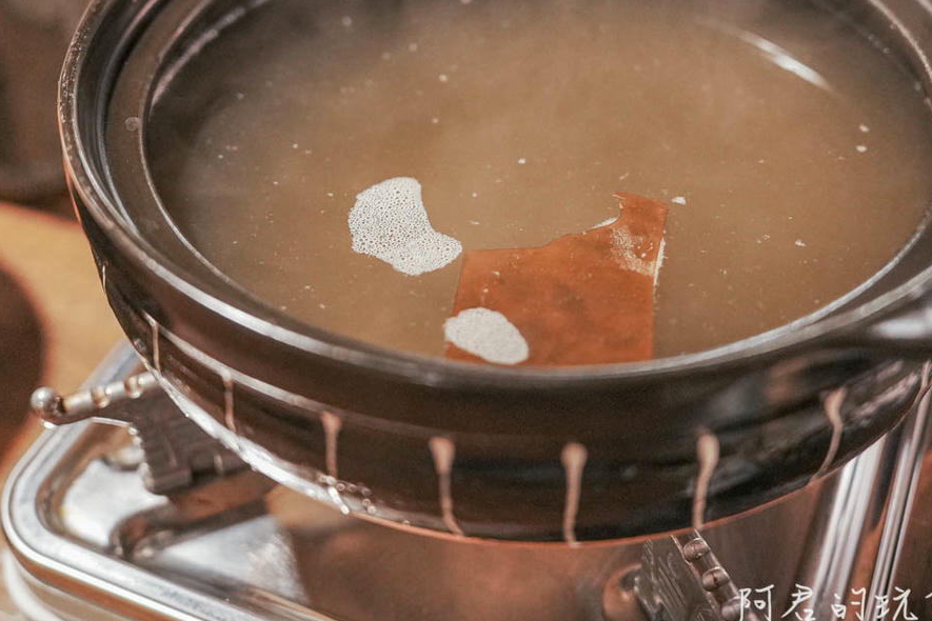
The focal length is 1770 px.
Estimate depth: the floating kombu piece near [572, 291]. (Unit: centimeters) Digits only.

52.1

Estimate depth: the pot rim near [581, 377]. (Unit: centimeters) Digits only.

43.7

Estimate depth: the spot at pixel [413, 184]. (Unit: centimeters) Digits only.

56.8

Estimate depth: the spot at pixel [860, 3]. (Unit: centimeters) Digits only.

59.6

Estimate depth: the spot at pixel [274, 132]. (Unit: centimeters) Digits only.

59.2

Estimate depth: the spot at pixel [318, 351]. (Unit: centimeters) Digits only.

44.3

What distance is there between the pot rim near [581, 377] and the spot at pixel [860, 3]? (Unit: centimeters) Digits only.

22.0

